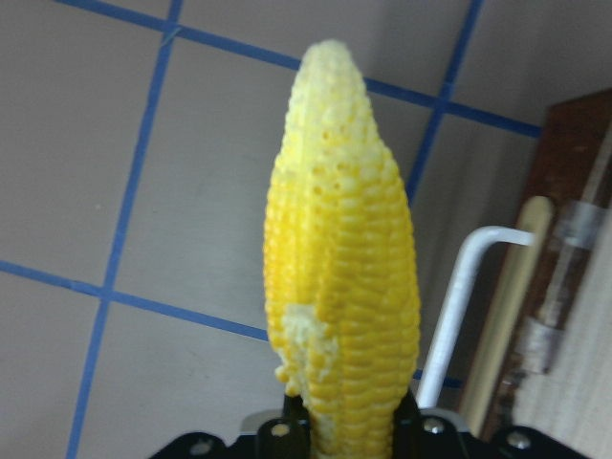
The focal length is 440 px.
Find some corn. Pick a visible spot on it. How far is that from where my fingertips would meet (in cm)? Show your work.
Where the fingertips would meet: at (343, 390), depth ~ 16.0 cm
Corn: at (340, 272), depth ~ 10.9 cm
Forward = object depth - fingertip depth = 10.9 - 16.0 = -5.1 cm
Right of the fingertips ~ -0.5 cm
Down from the fingertips ~ -4.7 cm
Distance = sqrt(forward**2 + right**2 + down**2) = sqrt((-5.1)**2 + (-0.5)**2 + (-4.7)**2) = 7.0 cm
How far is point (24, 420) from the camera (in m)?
0.422
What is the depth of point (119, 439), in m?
0.422
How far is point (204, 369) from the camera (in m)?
0.409
